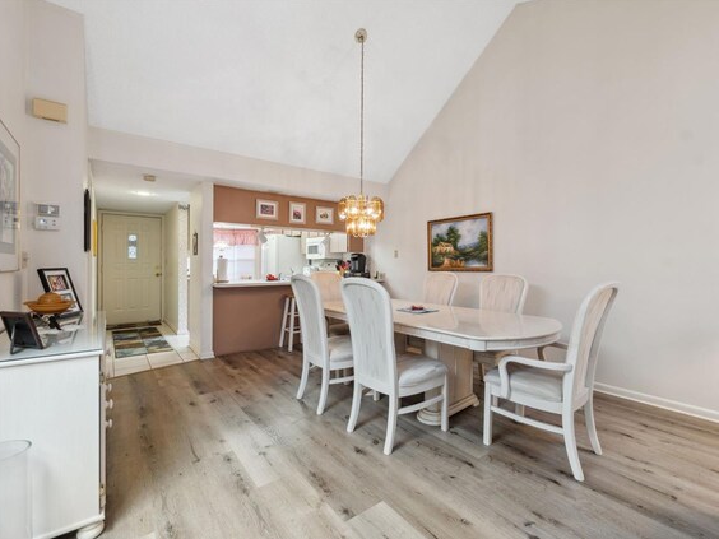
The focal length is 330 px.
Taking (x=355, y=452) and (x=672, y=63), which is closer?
(x=355, y=452)

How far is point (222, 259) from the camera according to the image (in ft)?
13.7

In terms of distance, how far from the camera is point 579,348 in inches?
64.6

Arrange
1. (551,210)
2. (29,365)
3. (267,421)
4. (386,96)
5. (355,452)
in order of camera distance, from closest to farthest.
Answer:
1. (29,365)
2. (355,452)
3. (267,421)
4. (551,210)
5. (386,96)

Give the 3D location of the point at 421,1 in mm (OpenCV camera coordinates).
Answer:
(582, -2495, 3044)

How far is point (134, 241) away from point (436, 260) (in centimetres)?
547

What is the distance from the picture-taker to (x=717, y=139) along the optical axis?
7.38 feet

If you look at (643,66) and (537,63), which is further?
(537,63)

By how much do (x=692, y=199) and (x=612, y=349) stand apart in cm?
131

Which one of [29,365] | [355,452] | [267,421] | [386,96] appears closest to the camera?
[29,365]

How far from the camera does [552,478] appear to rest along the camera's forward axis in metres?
1.69

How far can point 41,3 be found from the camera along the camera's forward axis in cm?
221

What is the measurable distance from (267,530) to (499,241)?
323 cm

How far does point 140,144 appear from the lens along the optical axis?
326 centimetres

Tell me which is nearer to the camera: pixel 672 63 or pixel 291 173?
pixel 672 63

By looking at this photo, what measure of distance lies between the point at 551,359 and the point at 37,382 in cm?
362

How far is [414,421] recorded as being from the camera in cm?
237

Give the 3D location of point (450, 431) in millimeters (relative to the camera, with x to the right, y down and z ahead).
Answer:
(620, 1093, 2205)

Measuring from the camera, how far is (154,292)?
6.34 metres

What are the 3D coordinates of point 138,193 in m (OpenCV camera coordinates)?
(-2.94, -1.02, 4.52)

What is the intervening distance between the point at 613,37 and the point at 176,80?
3.78 m

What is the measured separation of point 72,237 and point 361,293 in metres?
2.01

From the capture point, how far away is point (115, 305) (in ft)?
19.5
